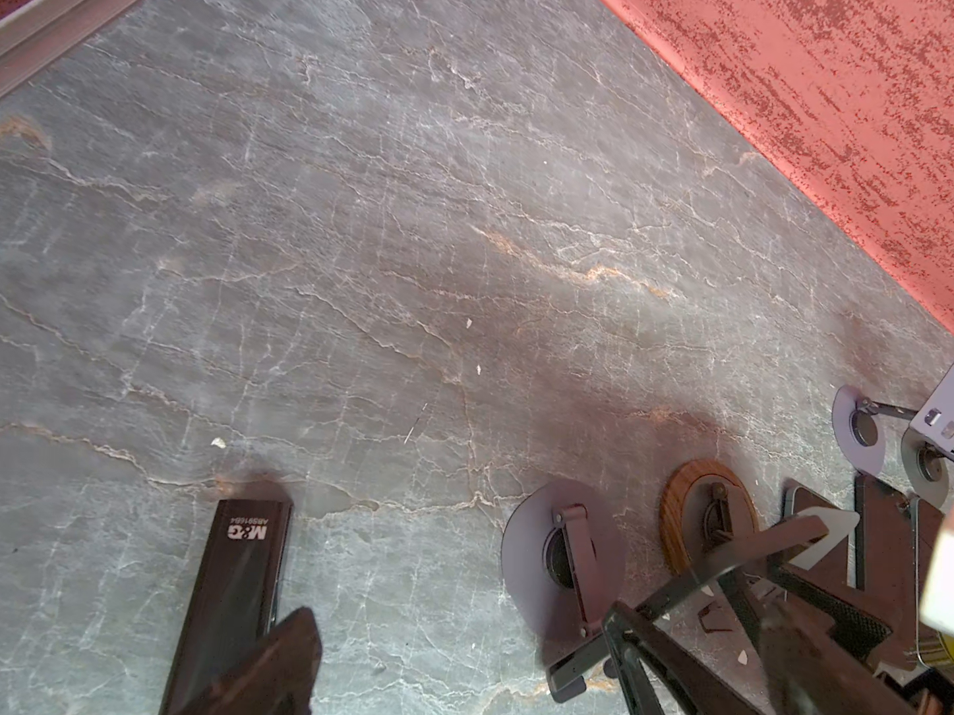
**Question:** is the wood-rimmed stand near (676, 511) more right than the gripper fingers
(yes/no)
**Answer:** Yes.

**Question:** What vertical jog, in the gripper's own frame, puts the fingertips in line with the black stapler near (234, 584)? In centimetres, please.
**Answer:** down: 6

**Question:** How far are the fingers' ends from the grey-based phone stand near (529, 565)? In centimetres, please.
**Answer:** 18

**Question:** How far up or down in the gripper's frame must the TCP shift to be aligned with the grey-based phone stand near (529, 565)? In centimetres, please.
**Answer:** down: 12

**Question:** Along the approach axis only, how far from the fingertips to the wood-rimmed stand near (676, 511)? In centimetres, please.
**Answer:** 18

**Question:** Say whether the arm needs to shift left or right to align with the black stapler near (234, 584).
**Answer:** left

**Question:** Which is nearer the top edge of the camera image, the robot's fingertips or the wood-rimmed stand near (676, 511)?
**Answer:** The wood-rimmed stand near (676, 511).

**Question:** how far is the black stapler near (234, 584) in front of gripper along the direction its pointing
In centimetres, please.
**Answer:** 6

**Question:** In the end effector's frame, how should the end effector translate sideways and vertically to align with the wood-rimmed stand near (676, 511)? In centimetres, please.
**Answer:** right: 10 / down: 13

